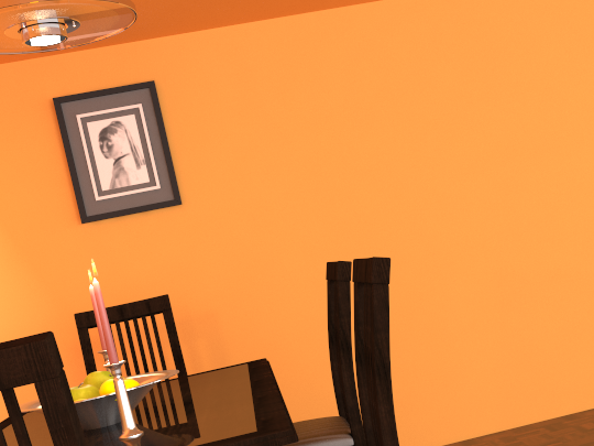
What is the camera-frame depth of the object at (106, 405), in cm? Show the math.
Edges: (24, 411), (178, 371)
Actual span across the view ~ 32.3 cm
Span in pixels = sqrt((178 - 24)**2 + (411 - 371)**2) = 159 px
Focal length ~ 980 px
Depth = focal length * actual span / span in pixels = 980 * 32.3 / 159 = 199.1 cm
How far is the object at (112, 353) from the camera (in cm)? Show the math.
Edges: (93, 261), (132, 445)
Actual span across the view ~ 33.3 cm
Span in pixels = sqrt((132 - 93)**2 + (445 - 261)**2) = 188 px
Depth = focal length * actual span / span in pixels = 980 * 33.3 / 188 = 173.6 cm
